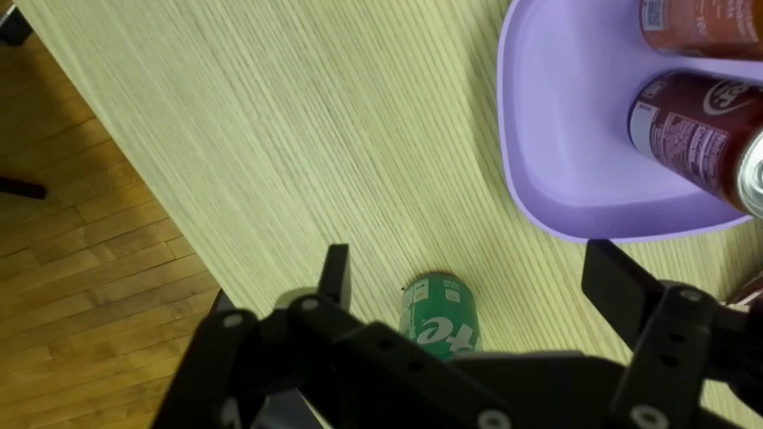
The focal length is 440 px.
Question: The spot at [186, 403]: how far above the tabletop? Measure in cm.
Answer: 23.5cm

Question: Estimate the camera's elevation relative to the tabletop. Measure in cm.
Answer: 29.3cm

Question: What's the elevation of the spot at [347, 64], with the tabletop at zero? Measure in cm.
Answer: 0.0cm

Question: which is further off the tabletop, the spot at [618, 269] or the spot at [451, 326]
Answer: The spot at [618, 269]

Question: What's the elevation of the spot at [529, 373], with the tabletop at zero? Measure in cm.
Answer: 22.2cm

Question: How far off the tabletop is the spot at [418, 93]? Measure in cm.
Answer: 0.0cm

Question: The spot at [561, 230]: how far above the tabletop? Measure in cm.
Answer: 2.8cm

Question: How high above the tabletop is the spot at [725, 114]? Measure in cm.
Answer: 8.7cm

